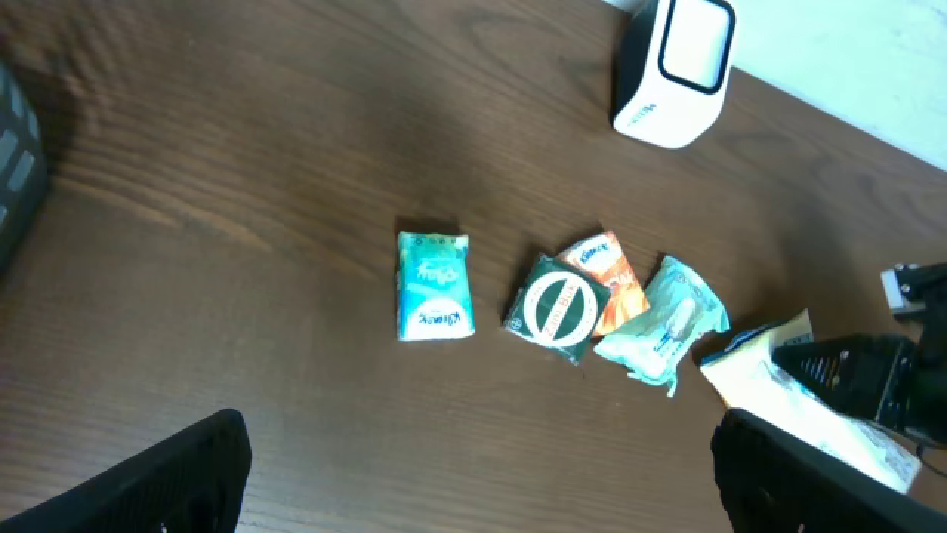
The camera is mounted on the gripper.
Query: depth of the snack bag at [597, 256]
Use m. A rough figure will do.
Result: 0.39m
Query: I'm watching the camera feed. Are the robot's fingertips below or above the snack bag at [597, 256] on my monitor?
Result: Below
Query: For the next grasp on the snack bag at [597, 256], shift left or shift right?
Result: Right
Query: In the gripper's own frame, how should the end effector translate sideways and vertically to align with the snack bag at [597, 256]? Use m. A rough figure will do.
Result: 0.10m right, 0.09m down
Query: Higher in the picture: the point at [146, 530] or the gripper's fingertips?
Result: The gripper's fingertips
